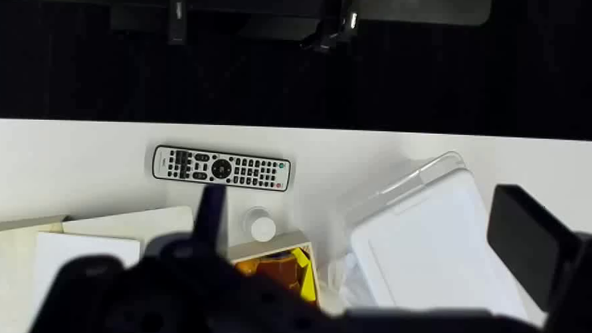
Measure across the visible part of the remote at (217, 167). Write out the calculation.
Physical size ~ 20.8 cm
Endpoints: (152, 161), (289, 175)
Apparent size = sqrt((289 - 152)**2 + (175 - 161)**2) = 138 px
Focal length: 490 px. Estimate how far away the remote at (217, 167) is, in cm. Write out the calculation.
Depth = focal length * physical size / apparent size = 490 * 20.8 / 138 = 73.9 cm
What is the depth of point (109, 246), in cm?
67.4
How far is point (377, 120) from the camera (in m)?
1.638
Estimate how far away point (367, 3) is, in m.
0.647
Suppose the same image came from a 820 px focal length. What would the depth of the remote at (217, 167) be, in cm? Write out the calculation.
Depth = focal length * physical size / apparent size = 820 * 20.8 / 138 = 123.6 cm
